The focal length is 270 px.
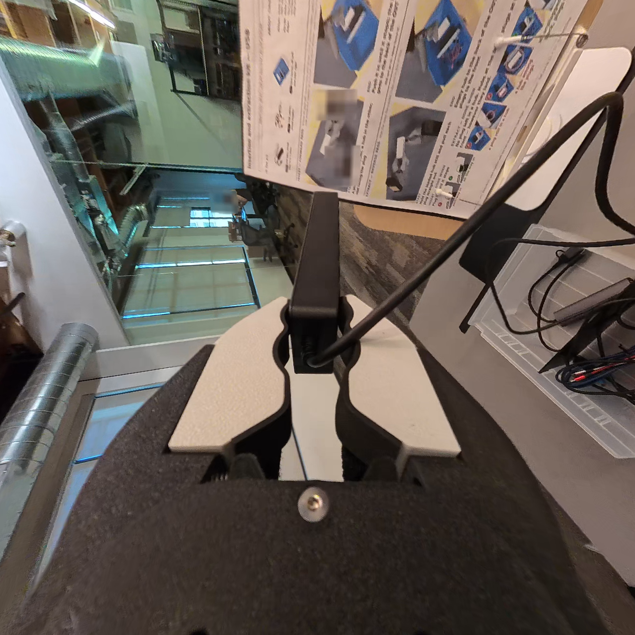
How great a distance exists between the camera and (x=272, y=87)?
0.410m

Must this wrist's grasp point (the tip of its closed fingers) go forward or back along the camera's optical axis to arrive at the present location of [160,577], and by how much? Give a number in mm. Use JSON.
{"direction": "back", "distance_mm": 103}

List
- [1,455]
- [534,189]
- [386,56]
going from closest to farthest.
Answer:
1. [386,56]
2. [534,189]
3. [1,455]

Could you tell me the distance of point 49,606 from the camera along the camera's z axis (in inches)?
1.58

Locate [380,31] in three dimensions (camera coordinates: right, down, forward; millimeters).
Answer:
(79, -360, 335)

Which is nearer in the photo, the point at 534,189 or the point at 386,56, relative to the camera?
the point at 386,56

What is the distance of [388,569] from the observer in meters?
0.042

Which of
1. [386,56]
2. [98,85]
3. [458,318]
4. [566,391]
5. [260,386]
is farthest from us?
[98,85]

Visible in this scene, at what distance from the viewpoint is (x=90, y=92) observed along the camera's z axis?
391.8 centimetres

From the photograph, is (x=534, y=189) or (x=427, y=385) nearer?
(x=427, y=385)

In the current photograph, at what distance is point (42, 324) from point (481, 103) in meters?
3.717

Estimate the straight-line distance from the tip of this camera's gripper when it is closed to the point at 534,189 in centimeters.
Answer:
58.9

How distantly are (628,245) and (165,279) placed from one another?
18.197 ft

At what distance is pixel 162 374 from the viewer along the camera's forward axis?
3.214 metres

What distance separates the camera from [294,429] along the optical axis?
9.484 ft

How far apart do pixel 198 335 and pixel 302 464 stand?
2.044 meters

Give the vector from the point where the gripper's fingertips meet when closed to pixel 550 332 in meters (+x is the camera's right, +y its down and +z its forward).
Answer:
(0.440, 0.036, 0.359)

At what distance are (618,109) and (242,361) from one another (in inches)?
6.78

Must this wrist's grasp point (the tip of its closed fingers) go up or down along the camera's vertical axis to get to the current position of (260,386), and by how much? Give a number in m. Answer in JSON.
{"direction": "down", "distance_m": 0.028}

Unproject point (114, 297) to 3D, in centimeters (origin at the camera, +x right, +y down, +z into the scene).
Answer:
(-313.7, -30.4, 411.9)

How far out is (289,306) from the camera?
116 mm

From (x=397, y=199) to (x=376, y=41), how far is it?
0.656 feet

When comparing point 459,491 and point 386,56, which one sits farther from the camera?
point 386,56

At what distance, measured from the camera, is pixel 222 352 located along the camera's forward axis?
3.54 inches

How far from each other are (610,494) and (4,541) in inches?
107.78

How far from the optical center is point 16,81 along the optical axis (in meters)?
2.369

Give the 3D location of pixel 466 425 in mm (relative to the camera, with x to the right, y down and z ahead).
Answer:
(38, 28, 68)
